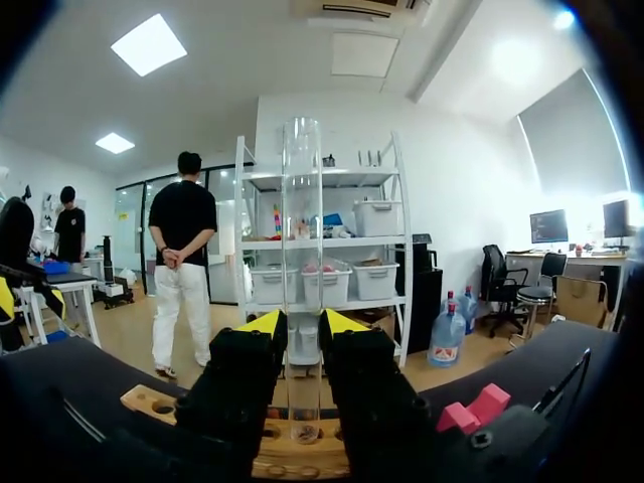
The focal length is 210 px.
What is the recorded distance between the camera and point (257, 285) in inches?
51.85

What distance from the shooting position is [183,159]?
1288 mm

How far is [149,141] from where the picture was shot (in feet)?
8.24

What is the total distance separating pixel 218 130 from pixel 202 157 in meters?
0.90

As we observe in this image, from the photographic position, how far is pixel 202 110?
2.07 meters

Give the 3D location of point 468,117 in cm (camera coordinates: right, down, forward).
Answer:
(191.6, -141.3, 172.0)

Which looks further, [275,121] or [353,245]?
[275,121]

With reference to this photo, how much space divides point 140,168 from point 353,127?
4.34m

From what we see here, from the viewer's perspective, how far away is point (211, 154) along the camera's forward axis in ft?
10.68

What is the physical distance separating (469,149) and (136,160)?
17.822 feet

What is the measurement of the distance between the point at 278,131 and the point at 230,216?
1762 mm

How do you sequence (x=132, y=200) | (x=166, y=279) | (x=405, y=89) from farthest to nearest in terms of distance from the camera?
(x=132, y=200)
(x=405, y=89)
(x=166, y=279)

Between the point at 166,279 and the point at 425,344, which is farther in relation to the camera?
the point at 425,344

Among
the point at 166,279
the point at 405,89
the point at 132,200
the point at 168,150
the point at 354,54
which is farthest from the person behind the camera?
the point at 132,200

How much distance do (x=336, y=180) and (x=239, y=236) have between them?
0.83 metres

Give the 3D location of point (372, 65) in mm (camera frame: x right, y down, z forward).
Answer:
(586, -1551, 1431)

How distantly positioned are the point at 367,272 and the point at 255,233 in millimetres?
965

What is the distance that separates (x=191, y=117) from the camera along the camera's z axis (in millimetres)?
2181

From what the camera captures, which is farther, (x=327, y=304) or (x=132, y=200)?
(x=132, y=200)

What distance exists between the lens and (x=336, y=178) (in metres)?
1.54

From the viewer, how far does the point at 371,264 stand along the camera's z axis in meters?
1.54

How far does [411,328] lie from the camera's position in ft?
4.68

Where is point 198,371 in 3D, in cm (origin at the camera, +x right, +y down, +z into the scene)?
(-86.5, 107.9, 124.5)
